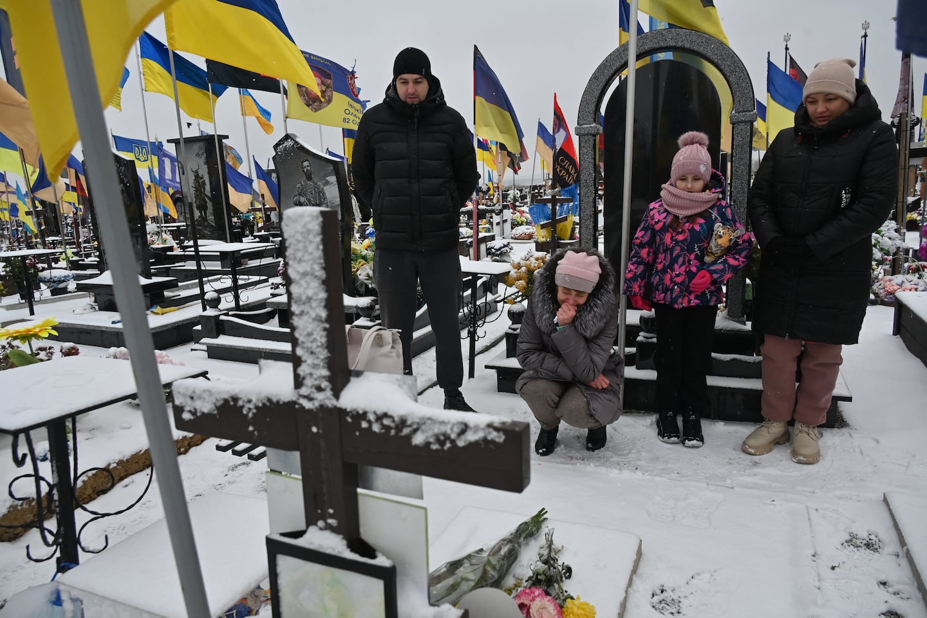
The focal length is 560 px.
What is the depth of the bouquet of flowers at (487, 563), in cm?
172.8
